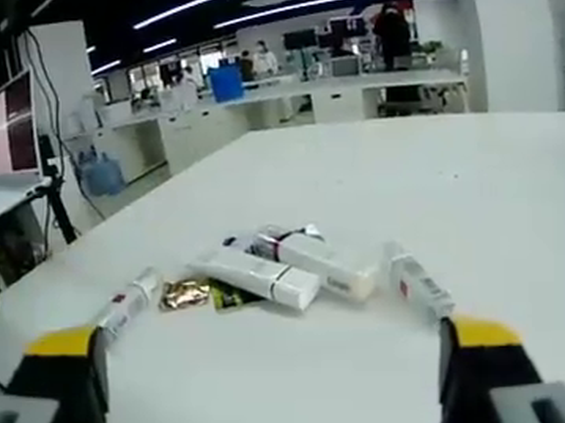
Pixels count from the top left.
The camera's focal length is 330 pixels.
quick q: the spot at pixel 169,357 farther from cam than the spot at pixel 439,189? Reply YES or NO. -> NO
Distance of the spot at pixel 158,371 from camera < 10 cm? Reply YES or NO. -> NO
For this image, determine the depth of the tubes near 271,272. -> About 34.8 cm
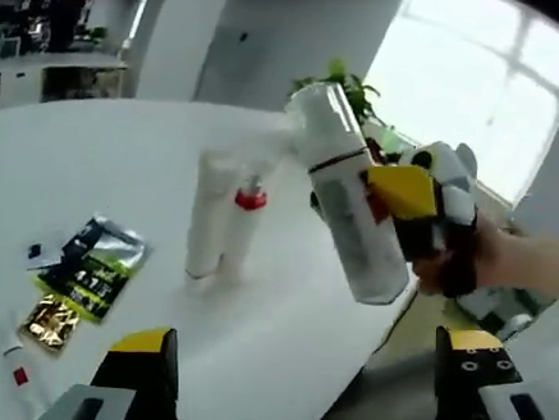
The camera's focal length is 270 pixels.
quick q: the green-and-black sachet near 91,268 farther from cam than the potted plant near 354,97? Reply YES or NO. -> NO
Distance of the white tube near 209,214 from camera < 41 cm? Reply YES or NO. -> YES
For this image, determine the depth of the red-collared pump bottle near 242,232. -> About 31.6 cm
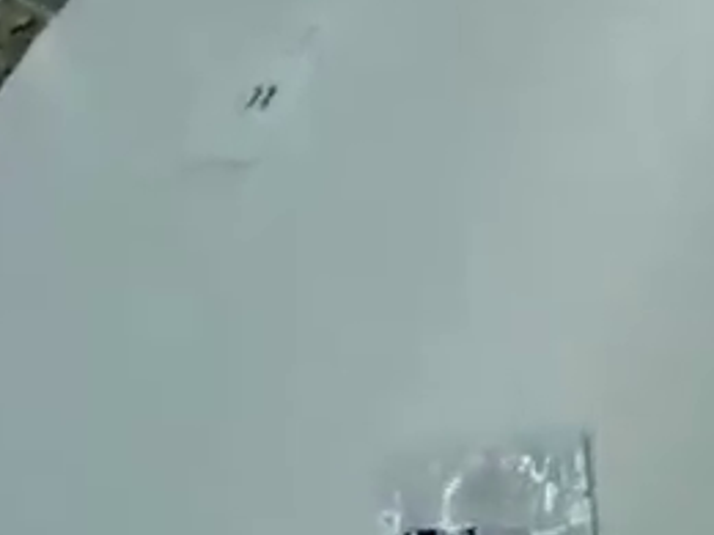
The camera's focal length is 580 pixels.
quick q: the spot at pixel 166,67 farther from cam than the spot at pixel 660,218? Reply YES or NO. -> YES
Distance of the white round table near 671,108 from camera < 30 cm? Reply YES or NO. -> YES
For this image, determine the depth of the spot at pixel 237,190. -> About 26.2 cm
